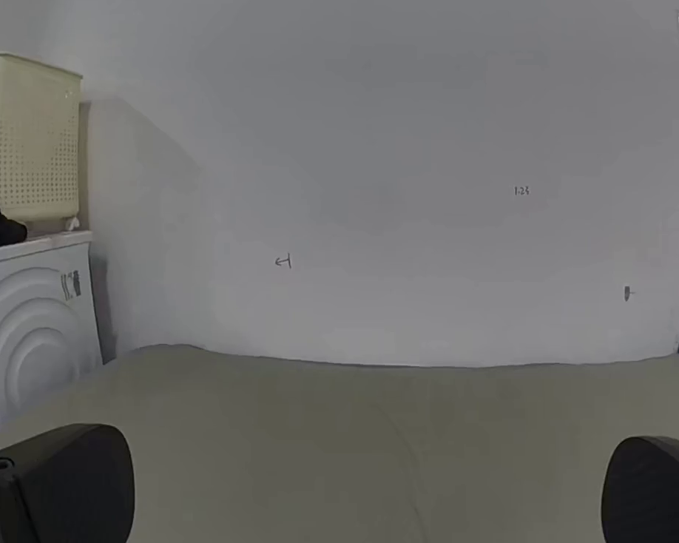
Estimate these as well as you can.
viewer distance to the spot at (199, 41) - 112 centimeters
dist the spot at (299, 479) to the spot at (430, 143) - 85 centimeters
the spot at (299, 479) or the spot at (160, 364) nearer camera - The spot at (299, 479)
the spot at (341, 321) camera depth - 118 centimeters
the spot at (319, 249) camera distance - 116 centimeters
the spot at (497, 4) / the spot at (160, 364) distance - 137 centimeters
